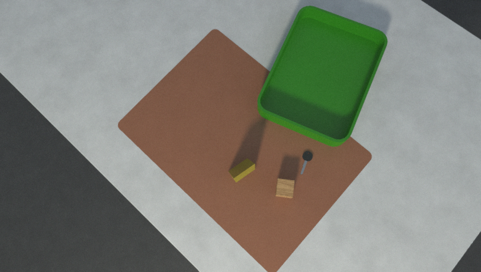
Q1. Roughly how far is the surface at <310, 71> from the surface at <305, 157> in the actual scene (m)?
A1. 0.215

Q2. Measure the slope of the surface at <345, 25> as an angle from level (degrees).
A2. 90

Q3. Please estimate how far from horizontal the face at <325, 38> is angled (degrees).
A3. 0

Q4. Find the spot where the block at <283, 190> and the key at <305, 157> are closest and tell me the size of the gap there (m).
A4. 0.025

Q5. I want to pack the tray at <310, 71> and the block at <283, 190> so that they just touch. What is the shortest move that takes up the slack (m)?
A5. 0.113

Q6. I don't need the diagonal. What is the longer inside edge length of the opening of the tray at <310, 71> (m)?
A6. 0.284

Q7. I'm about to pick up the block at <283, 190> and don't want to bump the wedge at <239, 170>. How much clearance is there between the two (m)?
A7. 0.056

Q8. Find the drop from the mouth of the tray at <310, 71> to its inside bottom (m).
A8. 0.040

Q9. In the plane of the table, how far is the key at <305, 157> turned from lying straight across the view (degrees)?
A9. 77

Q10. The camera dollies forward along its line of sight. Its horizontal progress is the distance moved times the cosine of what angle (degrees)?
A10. 76

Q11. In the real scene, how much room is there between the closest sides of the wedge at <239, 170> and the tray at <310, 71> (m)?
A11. 0.105

